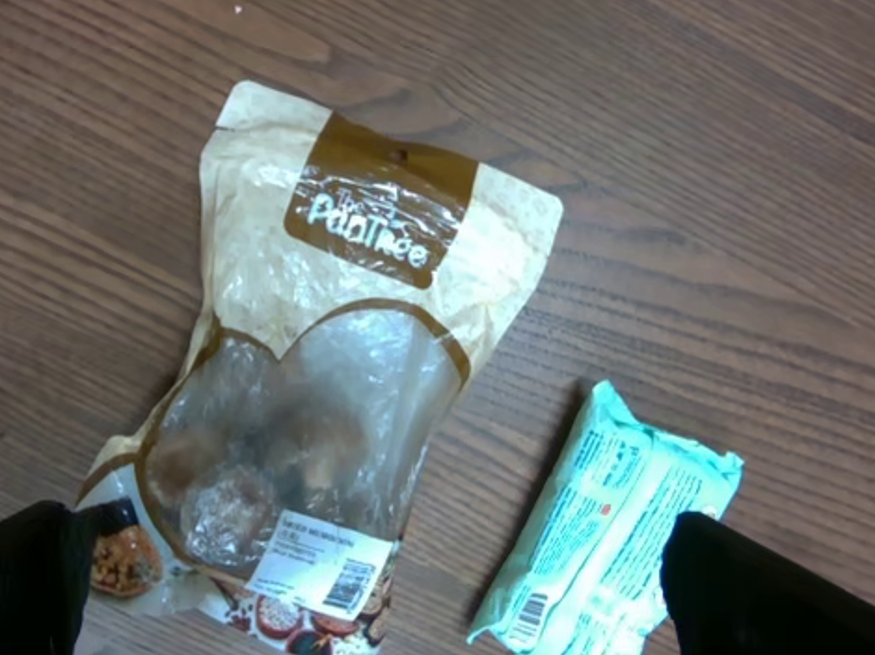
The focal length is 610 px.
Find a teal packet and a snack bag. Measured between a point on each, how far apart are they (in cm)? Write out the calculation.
Teal packet: at (574, 605), depth ≈ 26.3 cm
Snack bag: at (378, 240), depth ≈ 25.3 cm
Difference across the image ≈ 18.0 cm
Depth difference = 26.3 − 25.3 = 1.0 cm
Distance = √(difference across the image² + depth difference²) = √(18.0² + 1.0²) = 18.0 cm
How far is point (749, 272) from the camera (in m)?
0.287
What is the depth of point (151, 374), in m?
0.266
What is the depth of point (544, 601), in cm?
26.1
